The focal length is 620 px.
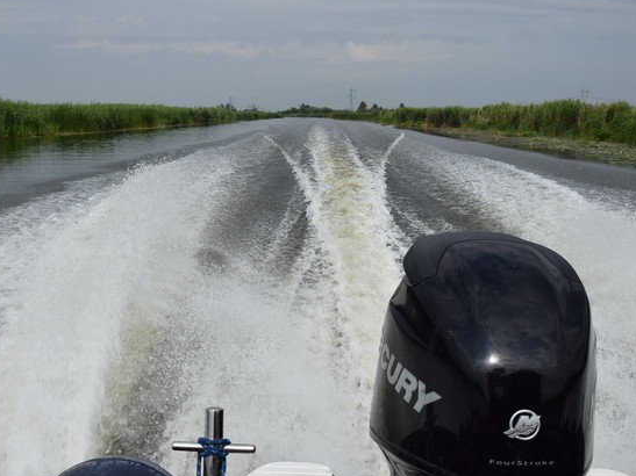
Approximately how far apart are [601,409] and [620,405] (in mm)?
94

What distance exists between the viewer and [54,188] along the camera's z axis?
6384mm

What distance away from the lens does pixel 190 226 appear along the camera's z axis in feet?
15.0

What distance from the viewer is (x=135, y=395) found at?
2.49 metres

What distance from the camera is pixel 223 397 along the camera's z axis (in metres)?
2.52

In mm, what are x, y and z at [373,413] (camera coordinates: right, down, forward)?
(146, 465, 1650)

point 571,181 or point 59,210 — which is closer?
point 59,210

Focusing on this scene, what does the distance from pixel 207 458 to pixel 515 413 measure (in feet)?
2.09

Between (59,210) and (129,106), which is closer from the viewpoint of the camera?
(59,210)

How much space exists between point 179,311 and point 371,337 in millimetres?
992

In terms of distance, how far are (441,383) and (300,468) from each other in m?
0.74

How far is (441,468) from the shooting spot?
1343mm

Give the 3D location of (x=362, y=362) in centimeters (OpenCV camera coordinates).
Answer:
(20, 57, 285)

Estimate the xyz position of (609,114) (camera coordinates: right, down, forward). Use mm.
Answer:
(8171, -3474, 17933)

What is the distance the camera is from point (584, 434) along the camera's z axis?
1.35 m

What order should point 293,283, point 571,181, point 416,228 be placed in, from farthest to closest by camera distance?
1. point 571,181
2. point 416,228
3. point 293,283

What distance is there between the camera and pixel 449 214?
210 inches

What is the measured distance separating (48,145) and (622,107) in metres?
15.3

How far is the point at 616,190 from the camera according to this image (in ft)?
21.9

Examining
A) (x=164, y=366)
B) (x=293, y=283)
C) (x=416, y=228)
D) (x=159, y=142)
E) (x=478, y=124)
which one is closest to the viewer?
(x=164, y=366)

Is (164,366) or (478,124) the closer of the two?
(164,366)

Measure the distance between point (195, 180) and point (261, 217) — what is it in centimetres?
168

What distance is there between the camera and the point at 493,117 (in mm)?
25565
